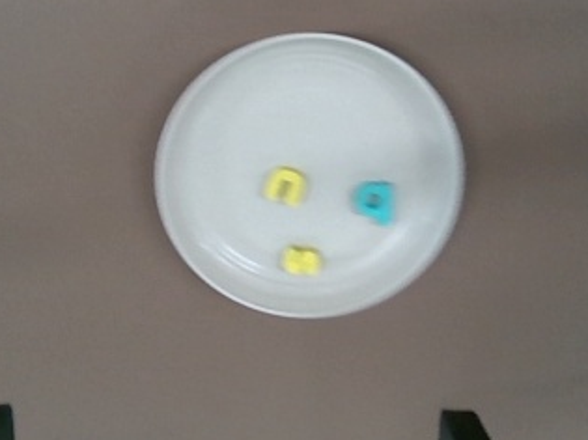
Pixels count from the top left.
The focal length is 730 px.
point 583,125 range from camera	0.487 m.
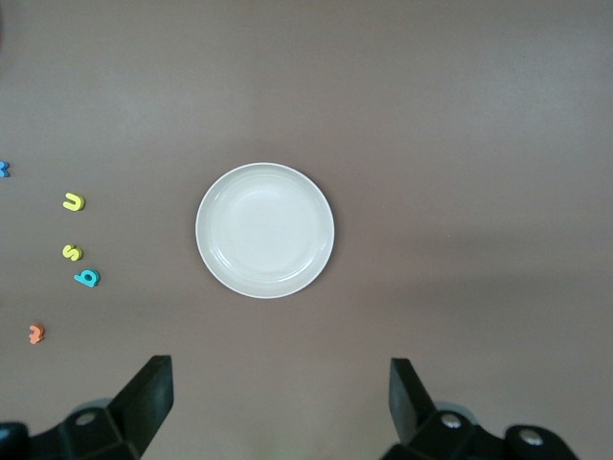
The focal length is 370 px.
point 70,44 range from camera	0.512 m.
